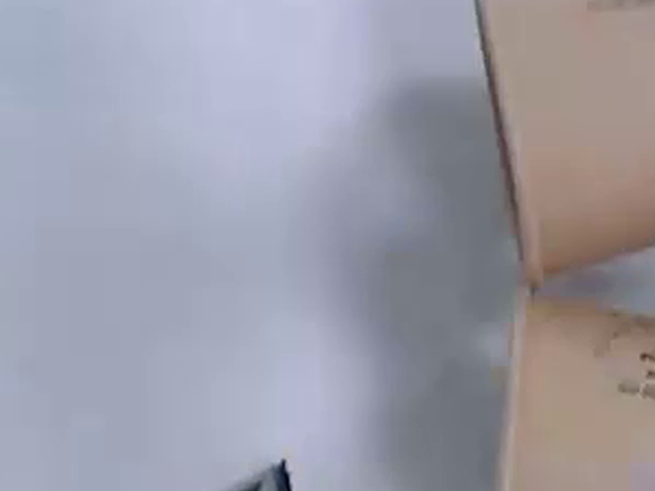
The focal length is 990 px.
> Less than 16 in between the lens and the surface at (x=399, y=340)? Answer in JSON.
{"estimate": true}
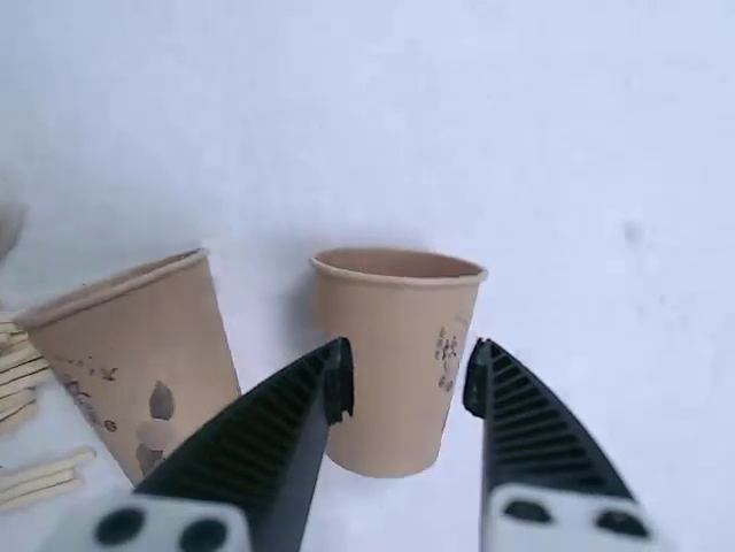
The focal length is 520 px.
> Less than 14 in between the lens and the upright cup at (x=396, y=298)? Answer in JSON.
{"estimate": true}
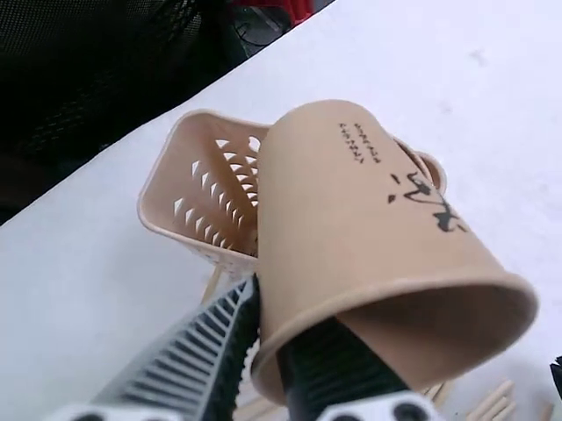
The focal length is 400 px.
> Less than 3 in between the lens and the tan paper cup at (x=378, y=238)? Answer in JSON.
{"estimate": false}
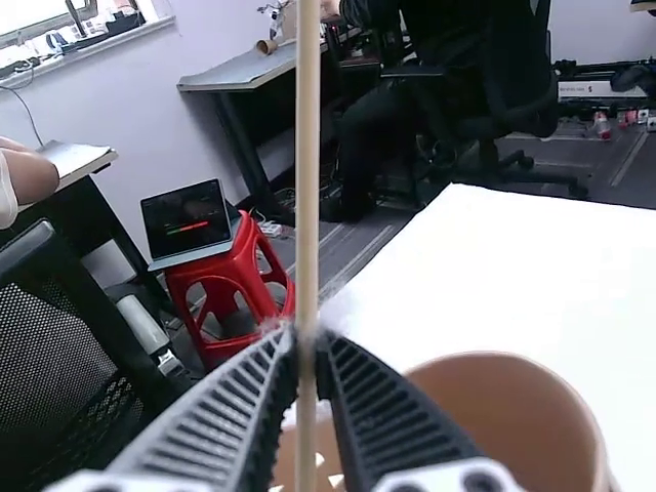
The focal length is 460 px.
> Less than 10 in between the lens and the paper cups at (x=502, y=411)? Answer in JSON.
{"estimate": true}
